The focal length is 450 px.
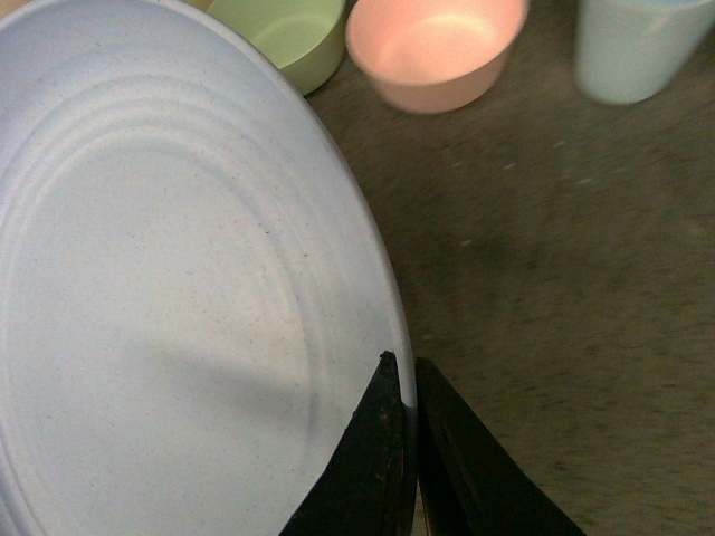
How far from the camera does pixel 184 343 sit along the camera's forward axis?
138 millimetres

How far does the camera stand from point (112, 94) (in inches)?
5.58

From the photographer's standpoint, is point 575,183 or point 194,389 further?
point 575,183

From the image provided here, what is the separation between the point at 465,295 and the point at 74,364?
0.671 feet

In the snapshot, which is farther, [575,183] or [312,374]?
[575,183]

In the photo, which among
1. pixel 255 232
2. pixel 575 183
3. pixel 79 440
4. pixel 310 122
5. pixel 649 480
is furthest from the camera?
pixel 575 183

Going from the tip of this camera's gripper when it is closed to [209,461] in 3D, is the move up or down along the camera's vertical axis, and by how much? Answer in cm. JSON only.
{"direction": "down", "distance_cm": 3.6}

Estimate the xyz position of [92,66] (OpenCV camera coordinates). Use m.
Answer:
(-0.084, -0.066, 0.140)

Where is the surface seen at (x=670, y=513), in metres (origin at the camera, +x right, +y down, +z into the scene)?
(0.146, 0.112, 0.206)

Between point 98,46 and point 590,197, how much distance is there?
0.874 ft

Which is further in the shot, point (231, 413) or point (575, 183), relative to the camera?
point (575, 183)

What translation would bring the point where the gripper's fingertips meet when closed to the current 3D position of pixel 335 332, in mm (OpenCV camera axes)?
(-14, -7, 15)

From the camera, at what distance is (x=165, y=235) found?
0.139 meters

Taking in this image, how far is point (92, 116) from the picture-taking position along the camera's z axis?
0.484 ft

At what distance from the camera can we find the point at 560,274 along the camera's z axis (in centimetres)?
26.4

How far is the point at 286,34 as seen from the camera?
39.0 cm

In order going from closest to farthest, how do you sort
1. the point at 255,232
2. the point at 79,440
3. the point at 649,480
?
the point at 255,232 → the point at 79,440 → the point at 649,480

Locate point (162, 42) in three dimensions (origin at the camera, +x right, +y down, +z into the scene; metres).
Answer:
(-0.055, -0.065, 0.125)

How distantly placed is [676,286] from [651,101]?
130 mm

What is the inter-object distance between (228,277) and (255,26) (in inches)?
13.30

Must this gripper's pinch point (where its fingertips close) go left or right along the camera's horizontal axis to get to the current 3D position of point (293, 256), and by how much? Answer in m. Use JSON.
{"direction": "left", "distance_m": 0.025}

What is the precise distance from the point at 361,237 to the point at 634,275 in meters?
0.219

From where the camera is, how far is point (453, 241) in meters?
0.289

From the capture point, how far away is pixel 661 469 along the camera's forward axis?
8.40 inches

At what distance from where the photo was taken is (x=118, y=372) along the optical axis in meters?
0.151

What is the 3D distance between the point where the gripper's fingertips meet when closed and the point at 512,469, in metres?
0.037

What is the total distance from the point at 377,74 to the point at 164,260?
0.723ft
